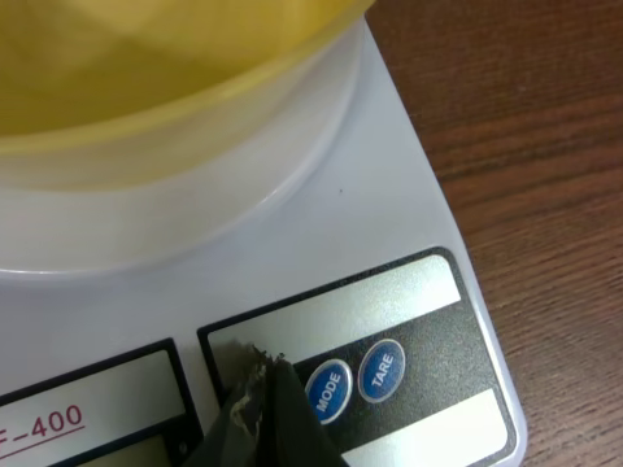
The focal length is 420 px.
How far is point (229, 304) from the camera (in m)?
0.10
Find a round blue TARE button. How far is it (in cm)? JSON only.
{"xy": [380, 370], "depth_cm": 10.3}
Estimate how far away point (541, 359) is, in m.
0.13
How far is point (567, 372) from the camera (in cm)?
12.9
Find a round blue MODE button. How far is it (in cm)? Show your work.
Pixel: (327, 384)
Opposite edges: (319, 366), (342, 411)
Size in the image = √((342 − 319)² + (411 − 366)²) = 51 px
Physical size ≈ 1.2 cm
Depth = focal length × physical size / size in the image = 420 × 1.2 / 51 = 9.9 cm
